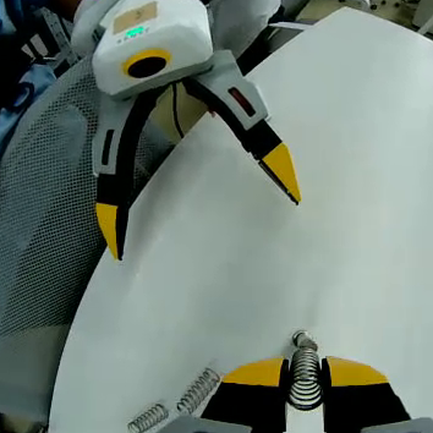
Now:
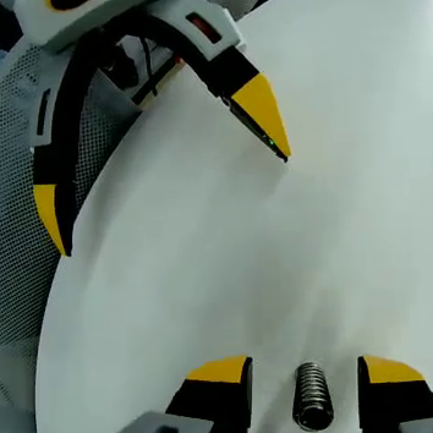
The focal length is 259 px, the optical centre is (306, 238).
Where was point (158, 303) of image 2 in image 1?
[195, 298]
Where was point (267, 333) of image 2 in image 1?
[276, 319]
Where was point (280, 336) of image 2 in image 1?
[286, 322]
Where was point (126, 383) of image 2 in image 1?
[161, 361]
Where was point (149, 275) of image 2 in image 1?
[188, 277]
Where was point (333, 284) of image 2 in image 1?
[323, 287]
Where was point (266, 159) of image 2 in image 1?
[278, 196]
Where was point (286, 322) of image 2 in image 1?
[290, 312]
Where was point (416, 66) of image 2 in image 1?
[397, 119]
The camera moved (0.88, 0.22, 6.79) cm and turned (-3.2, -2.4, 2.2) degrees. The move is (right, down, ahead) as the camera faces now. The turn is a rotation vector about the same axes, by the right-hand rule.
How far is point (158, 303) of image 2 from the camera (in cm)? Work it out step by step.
Same point in image 1: (195, 298)
Lens distortion: too large to triangulate
Depth ≈ 13.8 cm
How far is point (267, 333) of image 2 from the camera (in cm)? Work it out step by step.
Same point in image 1: (276, 319)
Lens distortion: too large to triangulate
Depth ≈ 13.6 cm
